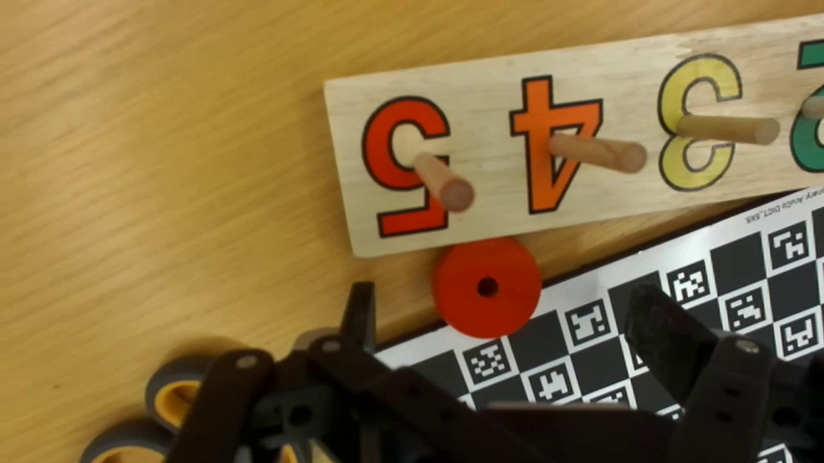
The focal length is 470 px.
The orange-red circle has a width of 3.6 cm.
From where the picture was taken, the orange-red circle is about 15.8 cm away.
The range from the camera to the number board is 14.1 cm.
